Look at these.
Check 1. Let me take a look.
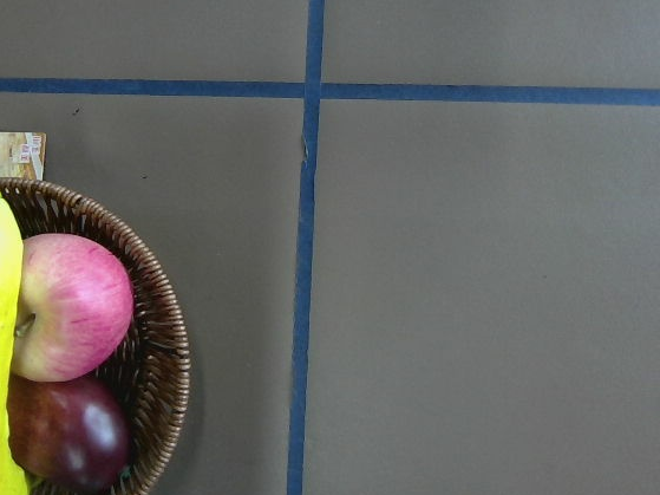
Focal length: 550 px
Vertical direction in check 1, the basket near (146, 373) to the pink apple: up.
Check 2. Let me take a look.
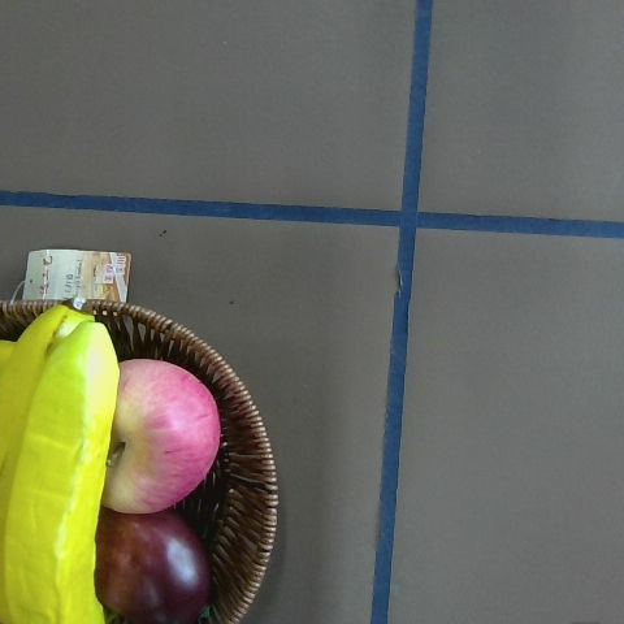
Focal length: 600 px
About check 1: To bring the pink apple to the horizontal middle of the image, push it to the right.
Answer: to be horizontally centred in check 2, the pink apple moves right.
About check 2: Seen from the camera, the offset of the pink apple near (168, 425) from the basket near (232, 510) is 2.3 cm to the left, 6.5 cm up and 6.4 cm back.
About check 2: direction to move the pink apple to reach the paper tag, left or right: left
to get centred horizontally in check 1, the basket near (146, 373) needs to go right.
